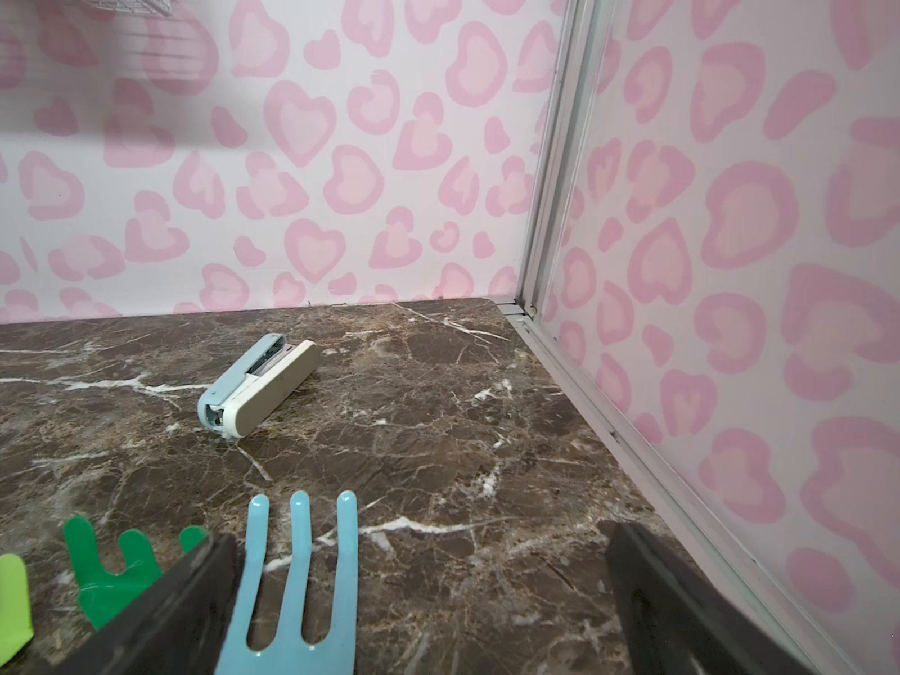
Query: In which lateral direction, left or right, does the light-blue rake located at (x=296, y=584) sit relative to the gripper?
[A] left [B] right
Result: A
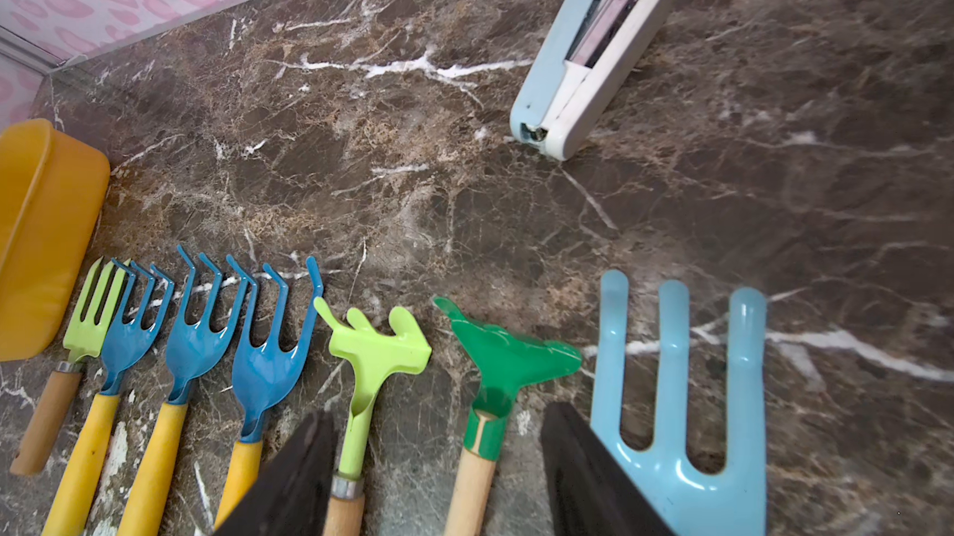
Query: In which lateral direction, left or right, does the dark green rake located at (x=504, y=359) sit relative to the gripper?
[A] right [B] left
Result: A
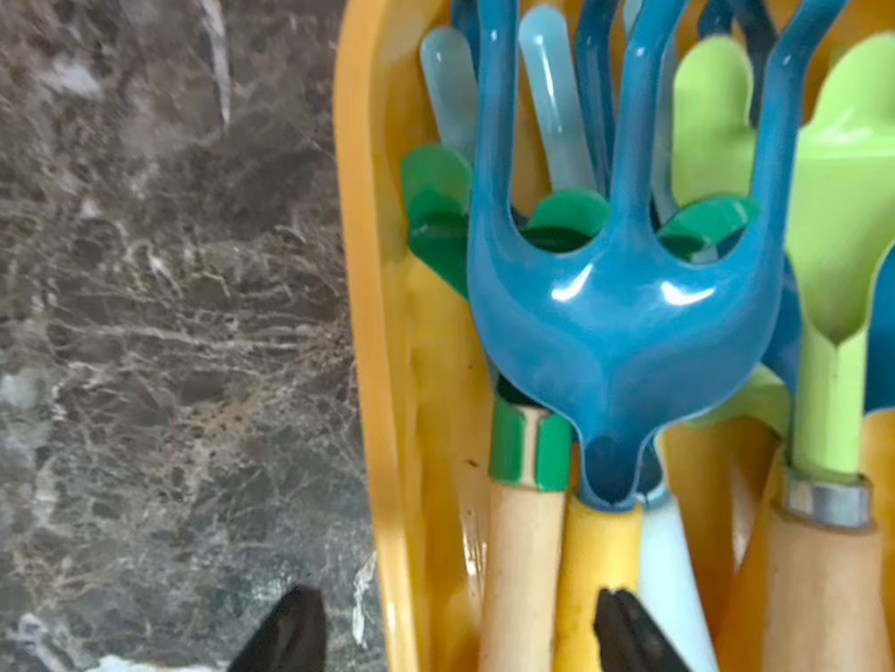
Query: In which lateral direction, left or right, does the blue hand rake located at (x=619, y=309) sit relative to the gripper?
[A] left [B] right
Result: B
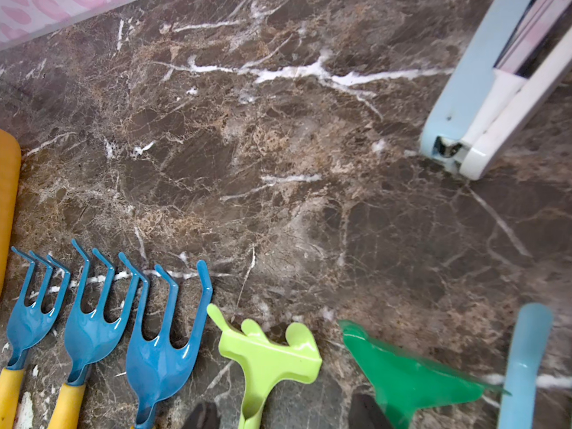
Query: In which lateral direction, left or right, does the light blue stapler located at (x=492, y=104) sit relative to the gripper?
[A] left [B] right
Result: B
